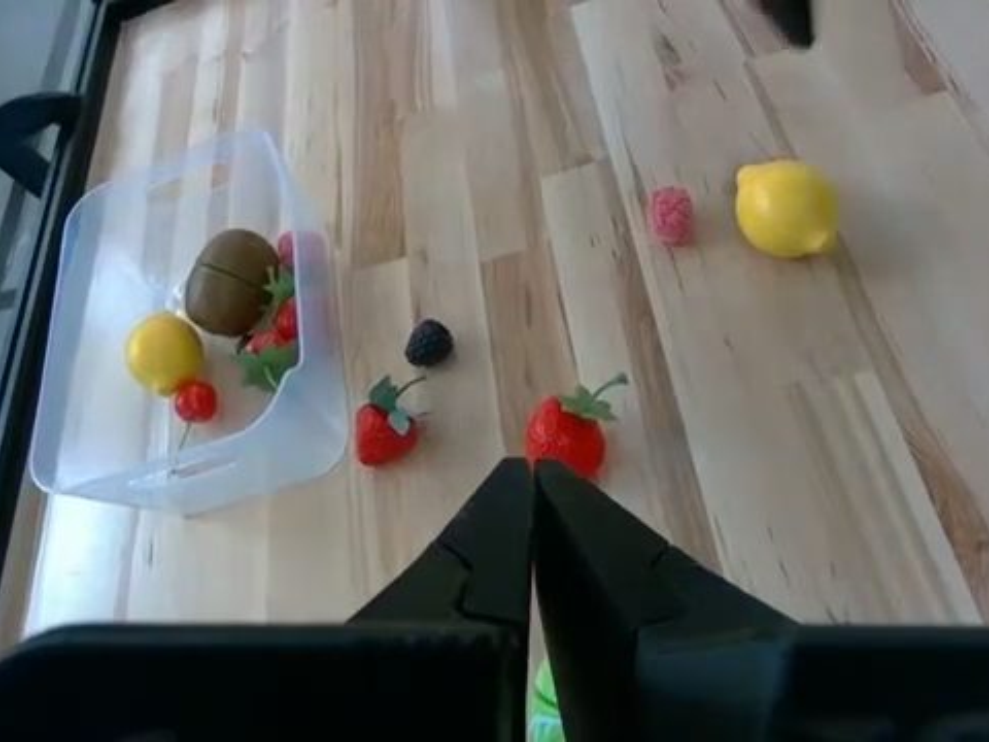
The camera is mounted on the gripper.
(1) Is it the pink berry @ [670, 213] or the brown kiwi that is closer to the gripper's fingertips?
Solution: The pink berry
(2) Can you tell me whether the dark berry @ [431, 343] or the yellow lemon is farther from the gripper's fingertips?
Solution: The yellow lemon
